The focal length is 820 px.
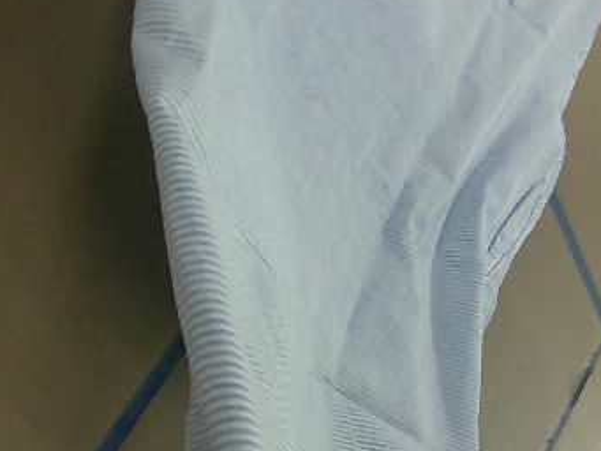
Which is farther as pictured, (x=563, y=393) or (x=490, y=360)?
(x=563, y=393)

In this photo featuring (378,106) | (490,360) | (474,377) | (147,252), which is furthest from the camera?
(490,360)

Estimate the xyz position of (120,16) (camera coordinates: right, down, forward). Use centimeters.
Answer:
(-6.9, -8.1, 31.5)

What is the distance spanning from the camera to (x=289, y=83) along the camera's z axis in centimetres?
36.3

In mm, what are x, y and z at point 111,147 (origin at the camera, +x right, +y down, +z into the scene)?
(-75, -31, 321)

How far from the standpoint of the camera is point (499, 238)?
20.72 inches

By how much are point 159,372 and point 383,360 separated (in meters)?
0.122

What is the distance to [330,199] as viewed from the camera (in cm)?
38.9

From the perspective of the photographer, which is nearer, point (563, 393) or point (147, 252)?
point (147, 252)

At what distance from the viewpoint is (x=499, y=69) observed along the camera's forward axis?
492 millimetres

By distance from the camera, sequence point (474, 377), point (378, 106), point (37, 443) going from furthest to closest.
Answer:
1. point (474, 377)
2. point (378, 106)
3. point (37, 443)

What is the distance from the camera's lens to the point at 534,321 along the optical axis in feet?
2.030

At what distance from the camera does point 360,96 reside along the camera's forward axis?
1.307ft

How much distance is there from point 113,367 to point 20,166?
0.097 meters

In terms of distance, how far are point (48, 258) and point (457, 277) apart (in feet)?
0.827

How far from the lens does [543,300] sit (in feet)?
2.040

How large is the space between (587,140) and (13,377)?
18.15 inches

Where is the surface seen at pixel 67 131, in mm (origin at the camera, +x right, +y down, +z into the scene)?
(-88, -36, 306)

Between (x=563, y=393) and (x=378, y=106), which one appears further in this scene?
(x=563, y=393)

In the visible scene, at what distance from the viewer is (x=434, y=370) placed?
460 millimetres

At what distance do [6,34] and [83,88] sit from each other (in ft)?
0.119

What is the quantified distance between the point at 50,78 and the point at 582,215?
0.458 meters

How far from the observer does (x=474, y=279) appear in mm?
485
